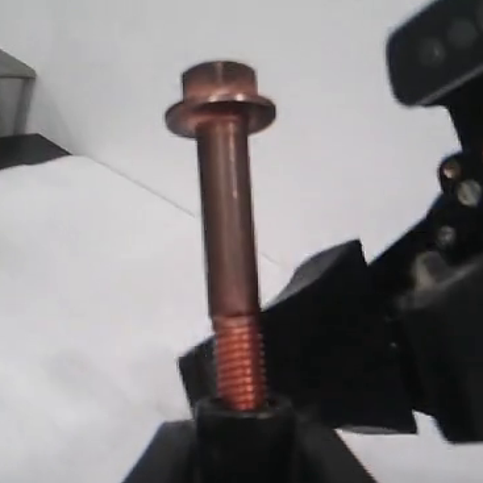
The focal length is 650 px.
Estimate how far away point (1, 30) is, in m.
0.73
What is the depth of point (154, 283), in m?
0.56
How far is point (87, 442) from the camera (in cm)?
39.4
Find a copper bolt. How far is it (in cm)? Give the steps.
Pixel: (220, 111)
Opposite edges: (220, 62), (220, 396)
Size in pixels = 396 - 62 = 334 px
True size ≈ 5.6 cm
Distance = focal length · true size / size in pixels = 650 · 5.6 / 334 = 10.9 cm
